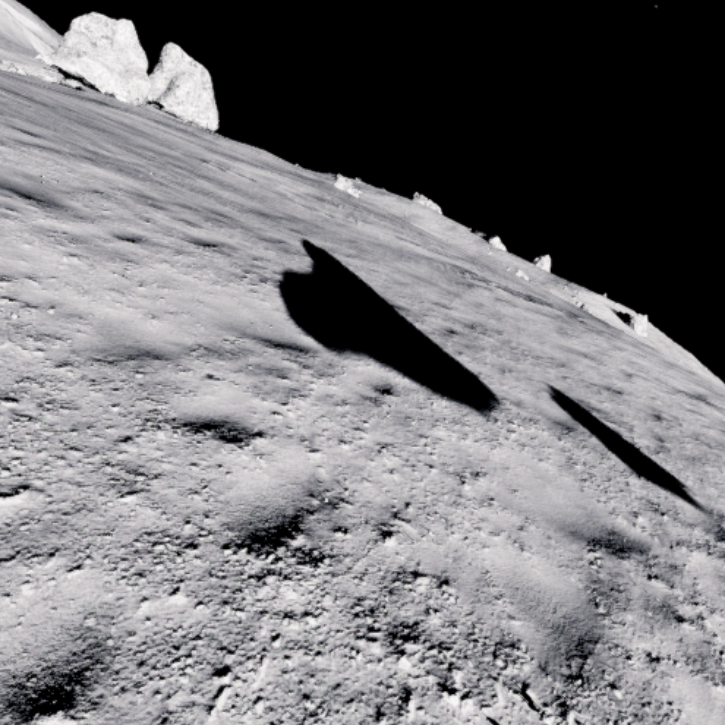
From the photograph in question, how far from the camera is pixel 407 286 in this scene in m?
11.6

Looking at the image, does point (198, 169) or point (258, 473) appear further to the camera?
point (198, 169)

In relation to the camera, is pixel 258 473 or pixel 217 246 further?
pixel 217 246

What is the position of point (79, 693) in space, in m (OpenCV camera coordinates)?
(-1.16, 1.35, 1.81)

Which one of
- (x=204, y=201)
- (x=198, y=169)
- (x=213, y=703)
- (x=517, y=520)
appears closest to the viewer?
(x=213, y=703)

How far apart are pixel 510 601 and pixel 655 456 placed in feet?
18.1

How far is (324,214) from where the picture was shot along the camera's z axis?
1662 cm

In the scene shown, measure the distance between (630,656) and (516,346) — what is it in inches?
306

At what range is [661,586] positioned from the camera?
4.30 meters

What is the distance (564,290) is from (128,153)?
76.7m

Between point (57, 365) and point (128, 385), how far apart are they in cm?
52

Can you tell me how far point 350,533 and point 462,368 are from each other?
4.65 m

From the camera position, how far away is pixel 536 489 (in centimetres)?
494

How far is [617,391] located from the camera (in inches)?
409

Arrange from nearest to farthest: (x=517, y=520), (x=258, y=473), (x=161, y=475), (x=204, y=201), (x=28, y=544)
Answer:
(x=28, y=544) → (x=161, y=475) → (x=258, y=473) → (x=517, y=520) → (x=204, y=201)

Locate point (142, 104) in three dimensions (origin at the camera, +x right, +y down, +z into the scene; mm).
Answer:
(-17469, -20360, 37416)

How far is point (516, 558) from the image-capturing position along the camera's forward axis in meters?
3.78

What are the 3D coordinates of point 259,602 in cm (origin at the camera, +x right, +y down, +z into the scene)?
(-56, 132, 250)

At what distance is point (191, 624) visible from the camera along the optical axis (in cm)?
224

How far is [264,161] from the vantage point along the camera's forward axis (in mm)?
34284

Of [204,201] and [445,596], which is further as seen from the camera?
[204,201]

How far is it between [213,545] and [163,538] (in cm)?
28

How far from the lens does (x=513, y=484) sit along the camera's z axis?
15.9ft
